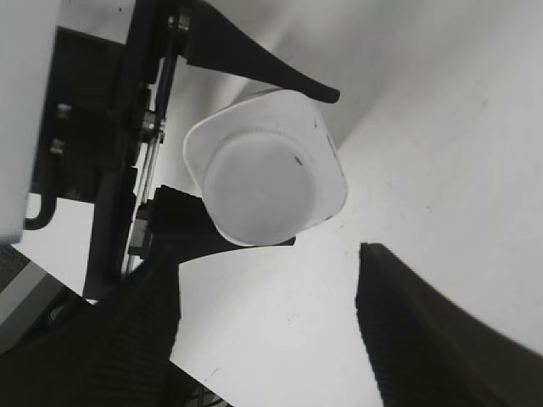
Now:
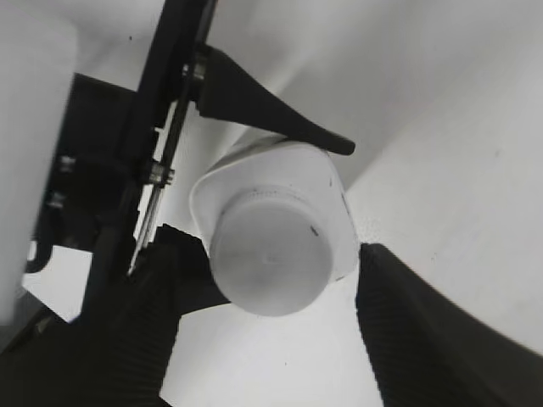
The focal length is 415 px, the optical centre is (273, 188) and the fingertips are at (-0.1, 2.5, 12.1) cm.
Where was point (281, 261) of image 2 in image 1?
[269, 190]
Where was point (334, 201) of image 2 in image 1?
[320, 141]
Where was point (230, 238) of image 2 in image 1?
[221, 172]
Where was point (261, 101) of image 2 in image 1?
[247, 50]
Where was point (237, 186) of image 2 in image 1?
[227, 131]
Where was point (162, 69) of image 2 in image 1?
[149, 20]
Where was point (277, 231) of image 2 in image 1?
[265, 163]
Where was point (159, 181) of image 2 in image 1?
[152, 128]
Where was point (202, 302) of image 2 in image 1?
[203, 248]
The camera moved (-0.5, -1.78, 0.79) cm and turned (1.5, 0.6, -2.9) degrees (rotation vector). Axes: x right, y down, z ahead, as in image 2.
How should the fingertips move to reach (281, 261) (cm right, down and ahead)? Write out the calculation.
Same point in image 1: (269, 190)
Lens distortion: small
With the camera's turn undone = (269, 190) rotated by (-1.5, -0.6, 2.9) degrees = (264, 201)
Shift in y = 201 − 261 = -60 px
Pixels from centre = 201 − 188 = 13 px
Depth = (focal length × move down − pixels from centre × move ahead) ÷ shift = (415 × (-1.78) − 13 × 0.79) ÷ (-60) = (-738.7 − 10.27) ÷ (-60) = -748.97 ÷ (-60) = 12.5 cm
Right of the camera = (x − centre x) × depth ÷ focal length = (281 − 273) × 12.5 ÷ 415 = 0.2 cm
Down from the camera = (y − centre y) × depth ÷ focal length = (261 − 188) × 12.5 ÷ 415 = 2.2 cm
Offset = (right, down, depth) − fingertips = (0.2, 2.2, 12.5) − (-0.1, 2.5, 12.1) = (0.3, -0.3, 0.4) cm
Would closing now pinch that exact spot? yes
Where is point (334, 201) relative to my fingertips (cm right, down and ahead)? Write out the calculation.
Same point in image 1: (320, 141)
Lens distortion: small
With the camera's turn undone = (320, 141) rotated by (-1.5, -0.6, 2.9) degrees = (318, 154)
Shift in y = 154 − 201 = -47 px
Pixels from centre = 154 − 188 = -34 px
Depth = (focal length × move down − pixels from centre × move ahead) ÷ shift = (415 × (-1.78) − (-34) × 0.79) ÷ (-47) = (-738.7 − (-26.86)) ÷ (-47) = -711.84 ÷ (-47) = 15.1 cm
Right of the camera = (x − centre x) × depth ÷ focal length = (334 − 273) × 15.1 ÷ 415 = 2.2 cm
Down from the camera = (y − centre y) × depth ÷ focal length = (201 − 188) × 15.1 ÷ 415 = 0.5 cm
Offset = (right, down, depth) − fingertips = (2.2, 0.5, 15.1) − (-0.1, 2.5, 12.1) = (2.3, -2.0, 3.0) cm
Would closing now pinch that exact spot? no
